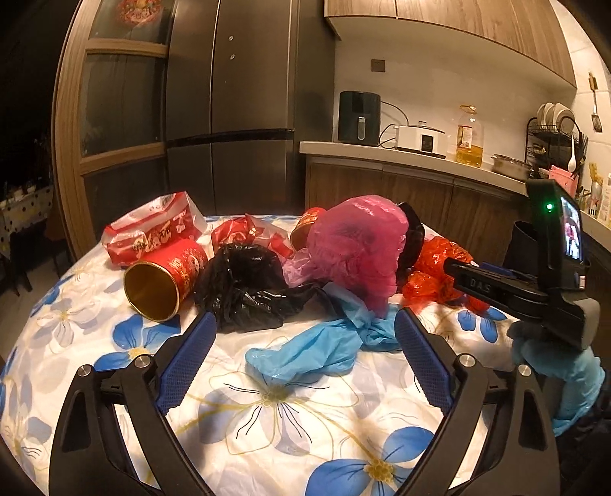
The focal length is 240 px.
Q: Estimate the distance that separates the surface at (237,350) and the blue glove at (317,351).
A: approx. 0.068 m
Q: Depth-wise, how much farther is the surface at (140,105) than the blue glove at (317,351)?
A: approx. 0.697 m
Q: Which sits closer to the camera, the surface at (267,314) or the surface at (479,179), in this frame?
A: the surface at (267,314)
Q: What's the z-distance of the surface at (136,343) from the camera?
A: approx. 0.160 m
